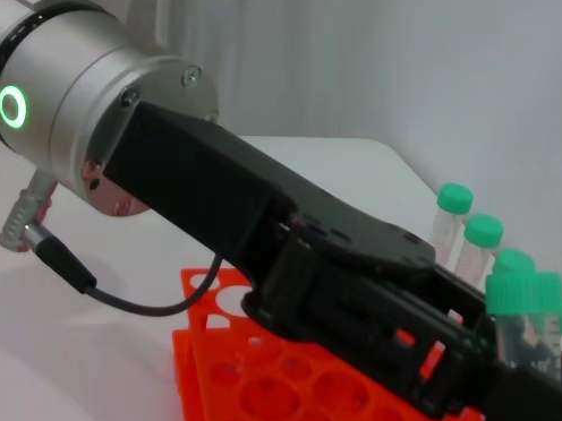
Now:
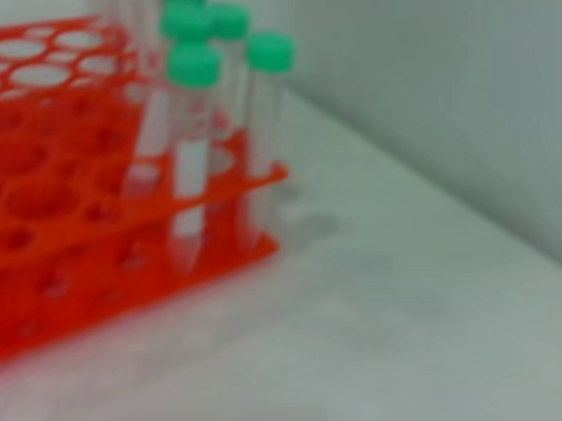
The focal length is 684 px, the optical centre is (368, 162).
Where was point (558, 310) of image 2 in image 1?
out of view
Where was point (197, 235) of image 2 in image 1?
out of view
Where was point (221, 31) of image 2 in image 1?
out of view
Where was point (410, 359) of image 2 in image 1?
out of view
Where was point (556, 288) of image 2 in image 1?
out of view
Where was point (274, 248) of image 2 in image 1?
out of view
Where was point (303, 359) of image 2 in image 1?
out of view
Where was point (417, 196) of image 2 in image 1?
out of view
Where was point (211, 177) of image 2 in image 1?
out of view
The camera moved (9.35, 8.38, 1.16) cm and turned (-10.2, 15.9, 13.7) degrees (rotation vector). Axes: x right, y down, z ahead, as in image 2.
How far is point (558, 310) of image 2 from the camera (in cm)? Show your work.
Same point in image 1: out of view, so can't triangulate
Estimated depth: about 37.1 cm
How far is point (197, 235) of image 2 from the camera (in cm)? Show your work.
Same point in image 1: out of view, so can't triangulate
Estimated depth: about 32.4 cm
